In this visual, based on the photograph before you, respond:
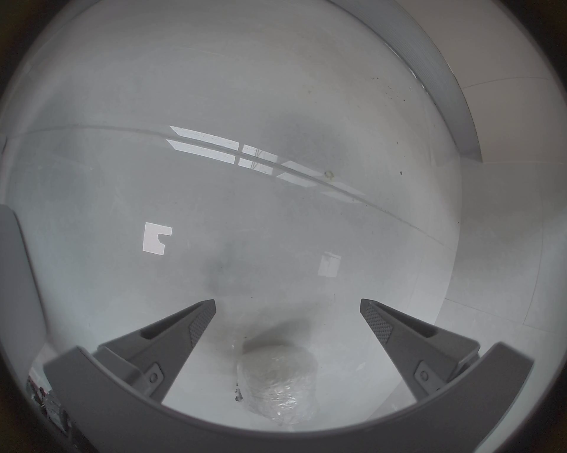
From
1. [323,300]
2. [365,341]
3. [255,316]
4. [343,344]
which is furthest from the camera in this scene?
[365,341]

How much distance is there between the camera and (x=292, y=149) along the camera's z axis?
115 millimetres

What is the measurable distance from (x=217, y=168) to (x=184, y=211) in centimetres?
3.7

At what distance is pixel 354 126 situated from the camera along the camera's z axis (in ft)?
0.457

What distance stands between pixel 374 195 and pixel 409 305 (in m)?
0.266

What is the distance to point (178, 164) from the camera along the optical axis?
0.281 feet

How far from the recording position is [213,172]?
0.096m

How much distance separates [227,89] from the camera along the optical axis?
3.54 inches

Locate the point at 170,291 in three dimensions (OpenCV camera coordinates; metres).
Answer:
(-0.082, 0.047, 0.090)

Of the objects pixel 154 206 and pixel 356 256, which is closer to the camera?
pixel 154 206

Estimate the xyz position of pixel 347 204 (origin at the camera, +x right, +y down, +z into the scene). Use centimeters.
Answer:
(6.3, -2.1, 14.2)

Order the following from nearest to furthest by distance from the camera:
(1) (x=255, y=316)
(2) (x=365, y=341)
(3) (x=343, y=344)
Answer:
(1) (x=255, y=316), (3) (x=343, y=344), (2) (x=365, y=341)

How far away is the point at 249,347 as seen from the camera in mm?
117

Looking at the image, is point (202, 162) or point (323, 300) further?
point (323, 300)

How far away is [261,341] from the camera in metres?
0.121

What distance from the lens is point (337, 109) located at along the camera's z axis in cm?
12.9

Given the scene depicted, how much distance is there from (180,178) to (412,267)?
34.0 cm

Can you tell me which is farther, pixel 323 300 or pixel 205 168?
pixel 323 300

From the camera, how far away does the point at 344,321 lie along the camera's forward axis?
16.0 centimetres

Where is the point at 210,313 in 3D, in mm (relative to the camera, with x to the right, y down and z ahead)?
(-45, 54, 82)

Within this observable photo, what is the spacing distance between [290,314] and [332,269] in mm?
58

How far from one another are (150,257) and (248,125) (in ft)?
0.386
